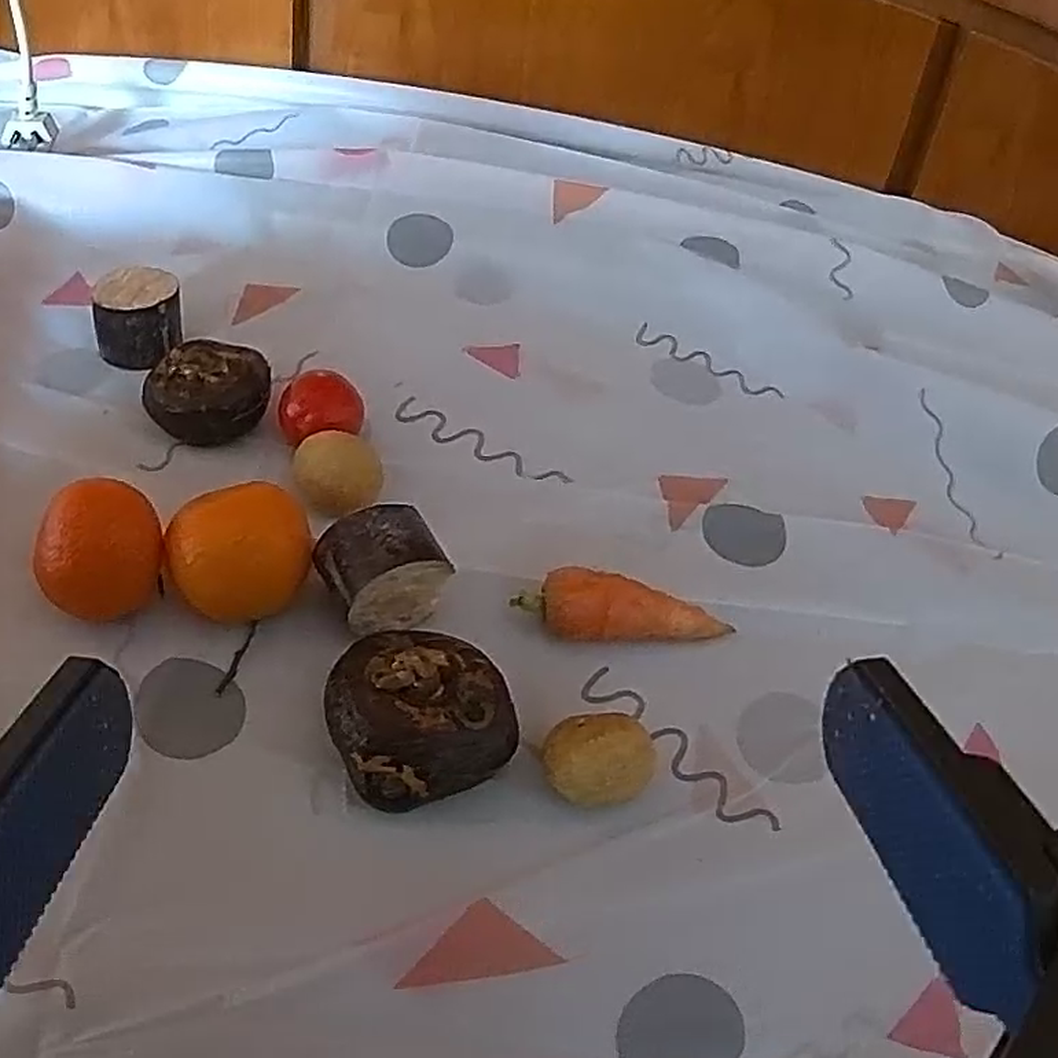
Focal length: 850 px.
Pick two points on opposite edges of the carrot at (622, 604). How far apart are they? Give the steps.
Real size ≈ 5.5 cm
Edge pixels: (514, 604), (697, 604)
Apparent size = 697 − 514 = 183 px
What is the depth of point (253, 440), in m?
0.29
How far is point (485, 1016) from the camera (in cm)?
15.0
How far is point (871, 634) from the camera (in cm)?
24.9
